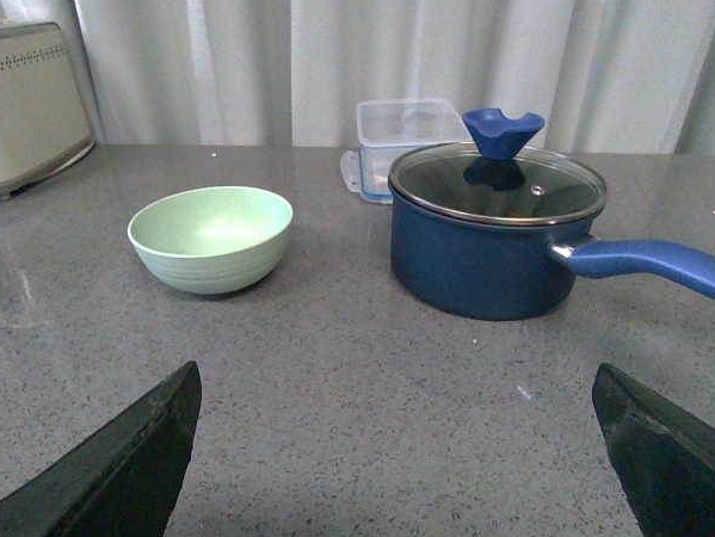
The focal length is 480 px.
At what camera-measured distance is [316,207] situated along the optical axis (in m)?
0.549

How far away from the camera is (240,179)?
627 mm

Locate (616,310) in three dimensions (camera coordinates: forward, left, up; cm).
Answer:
(37.8, -20.5, -3.4)

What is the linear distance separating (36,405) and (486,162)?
1.154ft

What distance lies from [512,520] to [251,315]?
0.227m

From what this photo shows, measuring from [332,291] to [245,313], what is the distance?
7.4 centimetres

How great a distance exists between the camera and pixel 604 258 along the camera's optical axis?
29.3cm

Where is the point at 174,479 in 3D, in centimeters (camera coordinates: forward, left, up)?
(8.7, 3.4, -3.9)

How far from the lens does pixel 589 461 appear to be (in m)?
0.259

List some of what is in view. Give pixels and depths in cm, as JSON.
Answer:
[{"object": "dark navy pot", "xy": [498, 229], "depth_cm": 31.6}, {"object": "long blue handle", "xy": [653, 266], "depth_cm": 27.0}, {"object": "green bowl", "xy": [211, 238], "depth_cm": 44.9}]

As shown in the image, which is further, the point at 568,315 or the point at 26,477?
the point at 568,315

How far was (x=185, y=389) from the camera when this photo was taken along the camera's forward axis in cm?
9.0

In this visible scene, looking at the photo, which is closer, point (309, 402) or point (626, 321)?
point (309, 402)

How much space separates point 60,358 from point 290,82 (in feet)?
1.722

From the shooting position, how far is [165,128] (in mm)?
757

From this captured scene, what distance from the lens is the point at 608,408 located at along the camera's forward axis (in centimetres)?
9.6

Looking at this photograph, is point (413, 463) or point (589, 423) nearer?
point (413, 463)

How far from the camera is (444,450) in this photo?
264 mm
